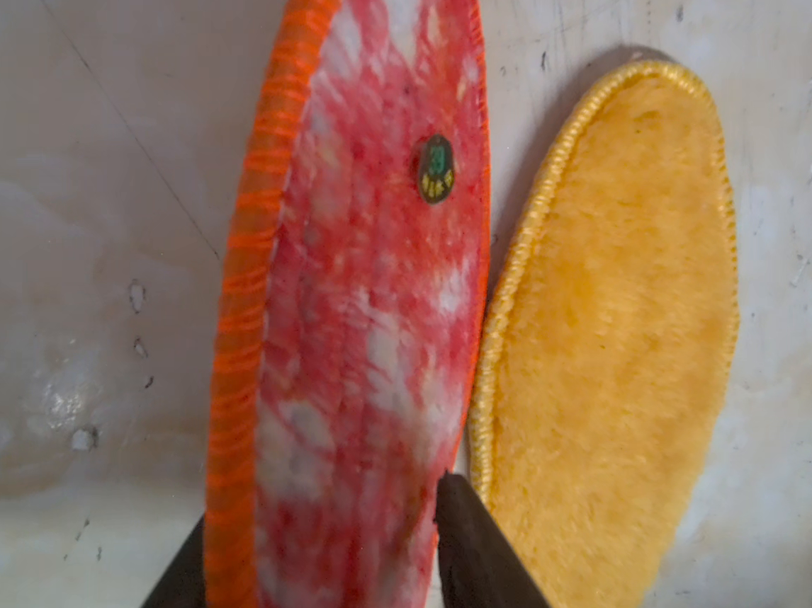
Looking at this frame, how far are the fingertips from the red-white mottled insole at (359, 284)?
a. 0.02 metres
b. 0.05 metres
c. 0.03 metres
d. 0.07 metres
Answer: b
